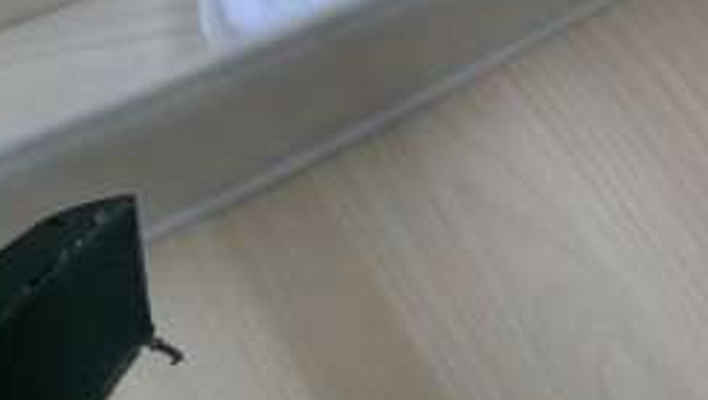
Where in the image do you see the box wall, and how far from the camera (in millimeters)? column 361, row 79, 218 mm
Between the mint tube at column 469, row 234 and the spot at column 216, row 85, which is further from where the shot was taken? This photo doesn't show any mint tube.
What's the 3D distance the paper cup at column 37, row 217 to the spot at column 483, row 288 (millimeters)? No paper cup in view, so I can't say.
